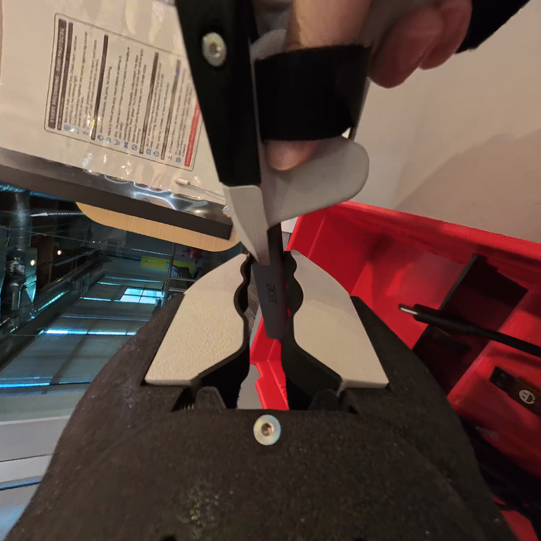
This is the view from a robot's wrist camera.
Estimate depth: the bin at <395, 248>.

The camera is 240 mm from the bin at <395, 248>.

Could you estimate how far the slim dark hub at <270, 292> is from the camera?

Depth: 148 mm.

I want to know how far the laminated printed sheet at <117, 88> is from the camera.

The depth is 274 mm.

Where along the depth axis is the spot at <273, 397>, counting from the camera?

Roughly 242 mm from the viewpoint.

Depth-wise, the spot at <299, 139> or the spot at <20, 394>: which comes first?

The spot at <299, 139> is nearer.

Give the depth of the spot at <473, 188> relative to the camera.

I'd say 187 mm.

